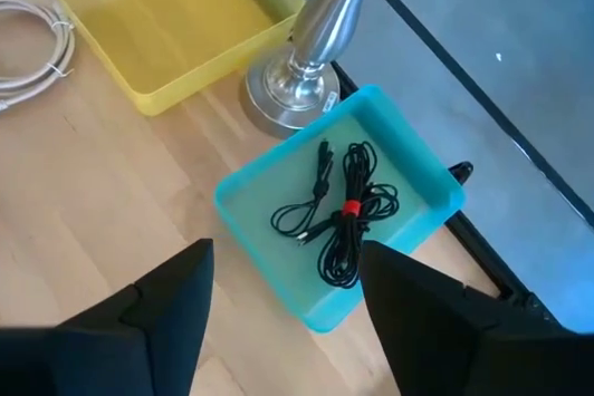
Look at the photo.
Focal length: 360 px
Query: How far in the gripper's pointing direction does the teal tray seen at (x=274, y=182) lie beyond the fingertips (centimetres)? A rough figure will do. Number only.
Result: 33
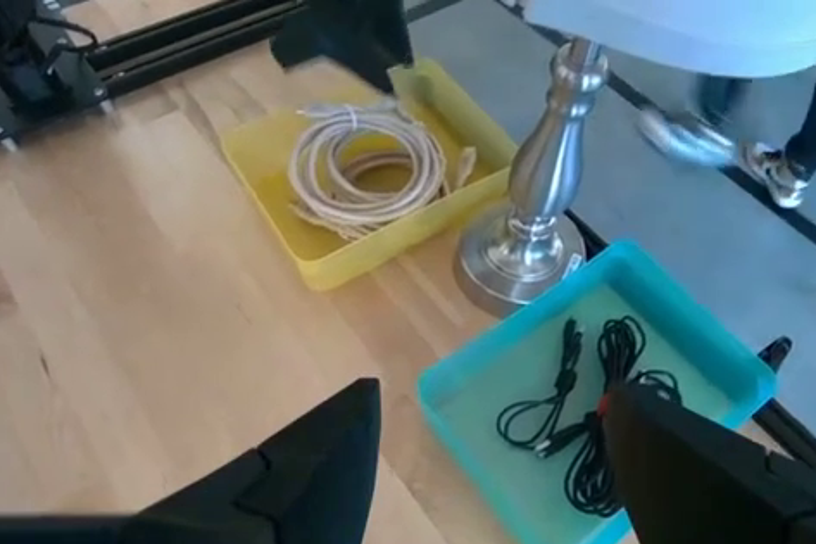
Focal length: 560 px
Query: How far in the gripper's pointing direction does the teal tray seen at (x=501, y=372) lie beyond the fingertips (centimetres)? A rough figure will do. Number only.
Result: 37
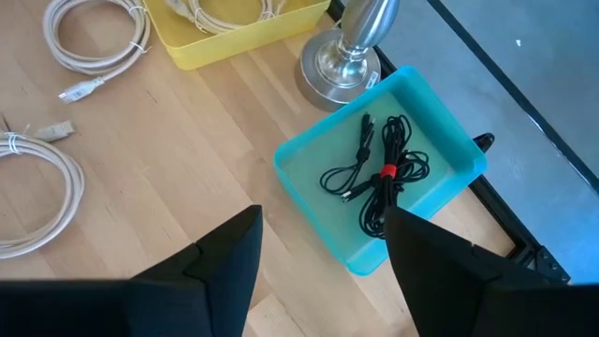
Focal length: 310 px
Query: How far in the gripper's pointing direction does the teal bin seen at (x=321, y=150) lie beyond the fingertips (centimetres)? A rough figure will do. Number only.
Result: 33
